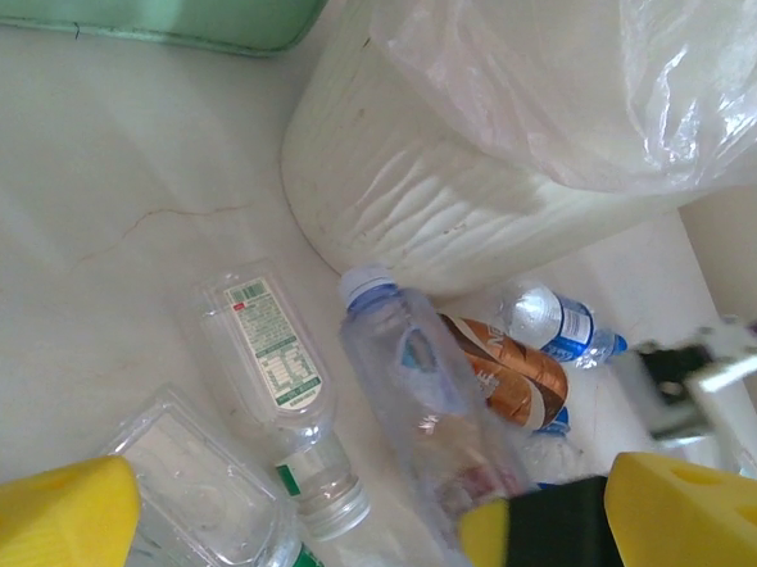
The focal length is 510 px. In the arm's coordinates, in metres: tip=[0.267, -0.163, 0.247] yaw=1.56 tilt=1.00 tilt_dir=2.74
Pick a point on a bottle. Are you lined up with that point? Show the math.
Bottle: at (217, 524)
Where the gripper would land, going straight down: (178, 511)
Offset right in the picture ≈ 0.019 m
Offset up in the picture ≈ -0.006 m
Picture right, in the arm's axes = (cos(yaw), sin(yaw)) = (cos(1.56), sin(1.56)) = (0.011, 1.000)
Picture up, in the arm's axes = (-sin(yaw), cos(yaw)) = (-1.000, 0.011)
Move = offset right * picture right + offset up * picture up = 0.019 * (0.011, 1.000) + (-0.006) * (-1.000, 0.011) = (0.006, 0.019) m
Target = tip + move = (0.267, -0.163) + (0.006, 0.019) = (0.273, -0.144) m
Distance to move = sqrt(0.006^2 + 0.019^2) = 0.01992 m
Lined up (within 0.02 m)? 0.01992 < 0.02, so yes
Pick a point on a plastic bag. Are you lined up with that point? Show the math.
Plastic bag: at (634, 89)
Where the gripper would land, going straight down: (178, 511)
Offset right in the picture ≈ 0.093 m
Offset up in the picture ≈ 0.125 m
Picture right, in the arm's axes = (cos(yaw), sin(yaw)) = (cos(1.56), sin(1.56)) = (0.011, 1.000)
Picture up, in the arm's axes = (-sin(yaw), cos(yaw)) = (-1.000, 0.011)
Move = offset right * picture right + offset up * picture up = 0.093 * (0.011, 1.000) + 0.125 * (-1.000, 0.011) = (-0.124, 0.094) m
Target = tip + move = (0.267, -0.163) + (-0.124, 0.094) = (0.143, -0.069) m
Distance to move = sqrt((-0.124)^2 + 0.094^2) = 0.156 m
Lined up (within 0.02 m)? 0.156 >= 0.02, so no
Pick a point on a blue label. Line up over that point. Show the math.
Blue label: at (571, 341)
Where the gripper would land, going straight down: (178, 511)
Offset right in the picture ≈ 0.298 m
Offset up in the picture ≈ 0.131 m
Picture right, in the arm's axes = (cos(yaw), sin(yaw)) = (cos(1.56), sin(1.56)) = (0.011, 1.000)
Picture up, in the arm's axes = (-sin(yaw), cos(yaw)) = (-1.000, 0.011)
Move = offset right * picture right + offset up * picture up = 0.298 * (0.011, 1.000) + 0.131 * (-1.000, 0.011) = (-0.128, 0.299) m
Target = tip + move = (0.267, -0.163) + (-0.128, 0.299) = (0.139, 0.136) m
Distance to move = sqrt((-0.128)^2 + 0.299^2) = 0.325 m
Lined up before the move (within 0.02 m)? 0.325 >= 0.02, so no
